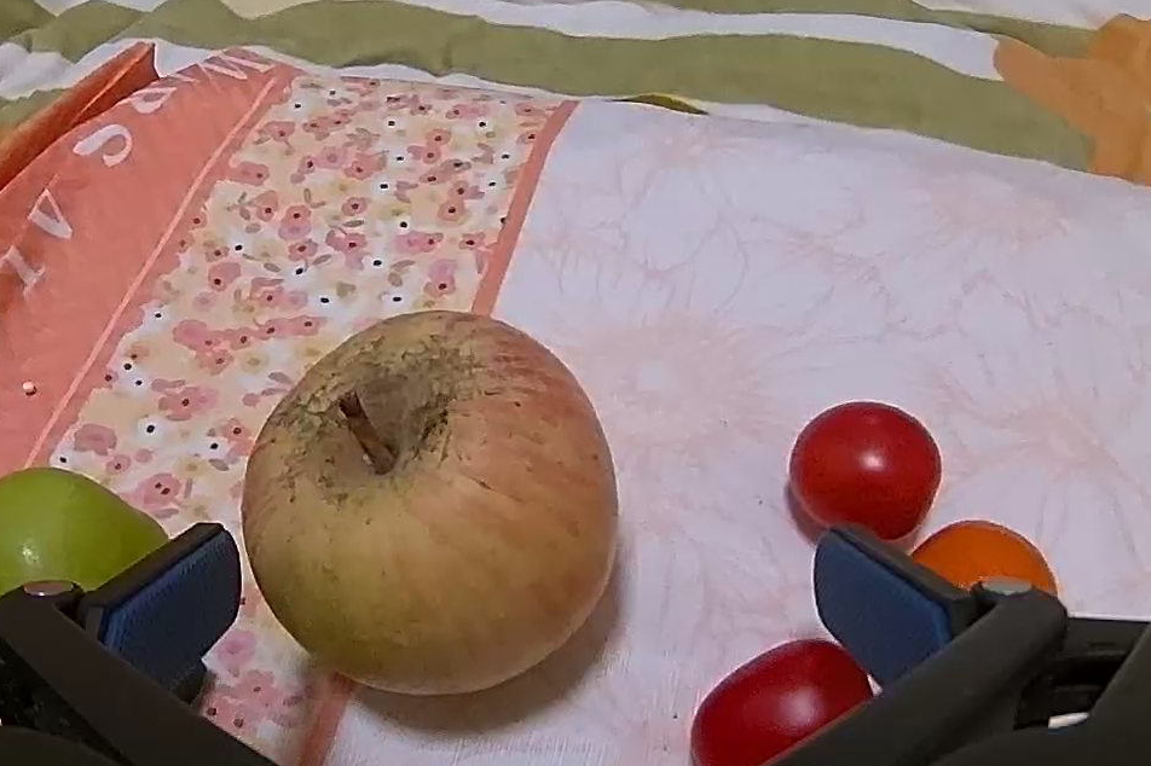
In a mirror-image copy of this photo, is the small red fruit at [866, 462] to the right or left of the green apple at [46, 522]?
Answer: Left
If the russet apple at [429, 489] and the green apple at [46, 522] swapped places, on which side of the green apple at [46, 522] would the russet apple at [429, 489] then be in the image, right or left?
Answer: Left
Suppose the russet apple at [429, 489] and the small red fruit at [866, 462] swapped spots. In the image, which side of the russet apple at [429, 489] would the small red fruit at [866, 462] then be on: right or left?
Answer: Left
